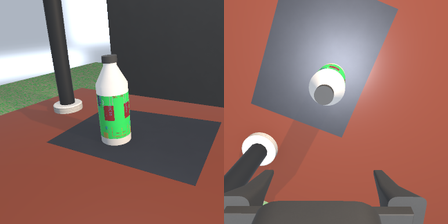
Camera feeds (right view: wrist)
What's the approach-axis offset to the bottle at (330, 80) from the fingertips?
195 millimeters along the approach axis.
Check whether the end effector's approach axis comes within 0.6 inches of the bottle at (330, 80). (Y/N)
N
